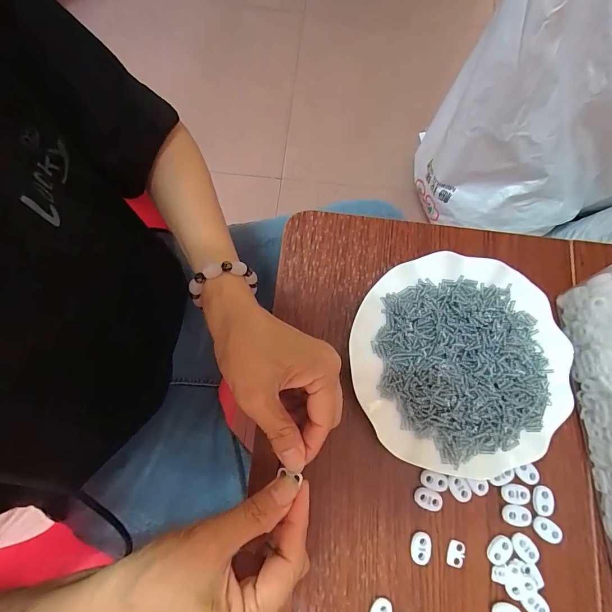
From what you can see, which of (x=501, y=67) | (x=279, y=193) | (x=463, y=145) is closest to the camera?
(x=501, y=67)

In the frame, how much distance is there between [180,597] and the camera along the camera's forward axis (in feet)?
0.619

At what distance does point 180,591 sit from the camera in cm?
18.9

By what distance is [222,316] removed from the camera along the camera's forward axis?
0.238m

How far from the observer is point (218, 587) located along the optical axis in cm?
19.6

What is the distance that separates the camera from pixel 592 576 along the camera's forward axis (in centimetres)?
28.2

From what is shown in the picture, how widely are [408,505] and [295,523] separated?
121mm

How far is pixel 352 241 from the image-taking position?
352 millimetres

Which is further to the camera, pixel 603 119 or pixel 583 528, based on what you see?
pixel 603 119

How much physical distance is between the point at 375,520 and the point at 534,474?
139mm

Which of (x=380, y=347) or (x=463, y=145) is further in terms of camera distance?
(x=463, y=145)

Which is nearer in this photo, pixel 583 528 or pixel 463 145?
pixel 583 528

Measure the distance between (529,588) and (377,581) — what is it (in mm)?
117

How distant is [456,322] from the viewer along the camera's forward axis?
310 mm

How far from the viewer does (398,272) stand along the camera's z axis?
31.7 centimetres

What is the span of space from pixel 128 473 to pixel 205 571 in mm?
261

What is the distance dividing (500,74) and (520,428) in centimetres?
57.0

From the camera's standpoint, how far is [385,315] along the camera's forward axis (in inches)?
12.30

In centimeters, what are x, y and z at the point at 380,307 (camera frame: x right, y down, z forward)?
(6.7, 0.2, 31.3)

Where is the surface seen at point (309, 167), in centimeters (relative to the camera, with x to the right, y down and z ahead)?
(1.1, -41.8, 104.8)

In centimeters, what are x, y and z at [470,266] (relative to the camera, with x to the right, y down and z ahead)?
(15.2, -3.7, 32.2)

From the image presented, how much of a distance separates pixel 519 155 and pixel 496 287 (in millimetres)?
468

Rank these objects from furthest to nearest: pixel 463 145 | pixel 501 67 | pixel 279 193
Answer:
pixel 279 193 → pixel 463 145 → pixel 501 67
